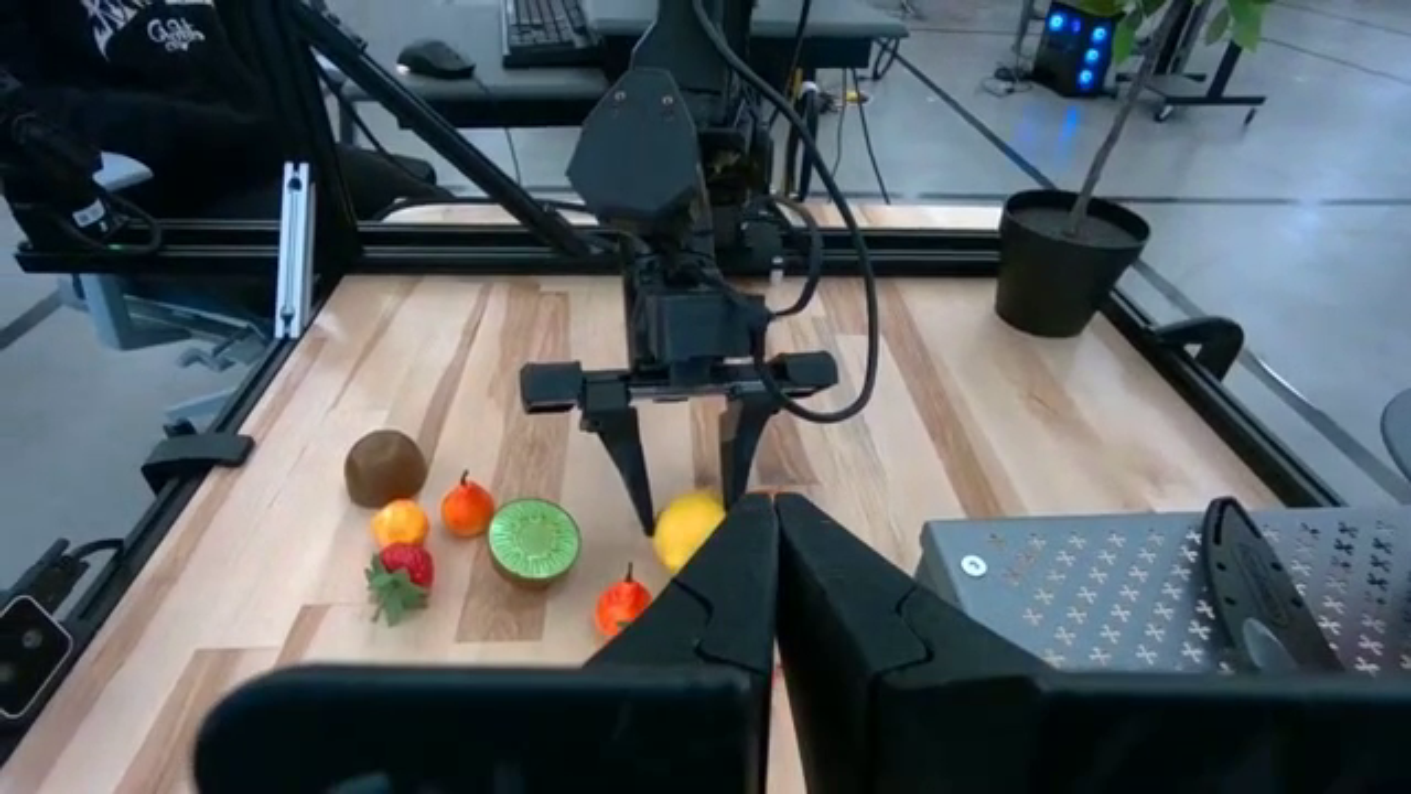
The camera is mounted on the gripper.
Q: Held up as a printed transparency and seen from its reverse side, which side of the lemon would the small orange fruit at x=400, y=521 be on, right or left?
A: Right
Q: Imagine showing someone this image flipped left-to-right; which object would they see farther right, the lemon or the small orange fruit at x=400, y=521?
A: The small orange fruit
